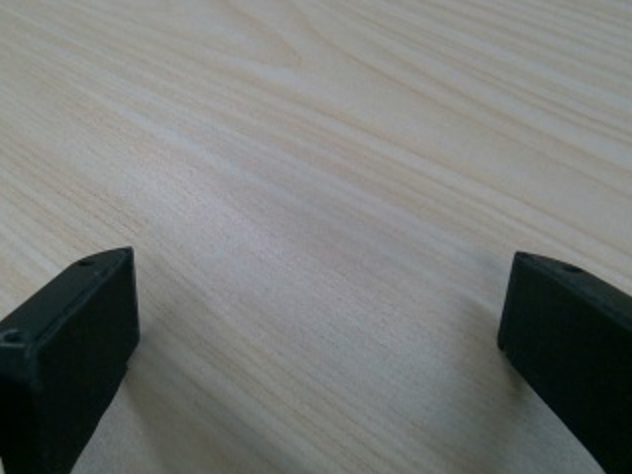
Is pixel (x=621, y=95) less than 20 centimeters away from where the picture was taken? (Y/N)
Y.
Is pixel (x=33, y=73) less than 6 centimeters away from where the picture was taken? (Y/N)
N.
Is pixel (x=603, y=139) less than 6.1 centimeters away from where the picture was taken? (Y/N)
N.
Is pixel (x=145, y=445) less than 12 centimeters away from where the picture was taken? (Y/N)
Y.
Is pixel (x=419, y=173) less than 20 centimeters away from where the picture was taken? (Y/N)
Y.
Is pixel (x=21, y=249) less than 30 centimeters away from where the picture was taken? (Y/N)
Y.
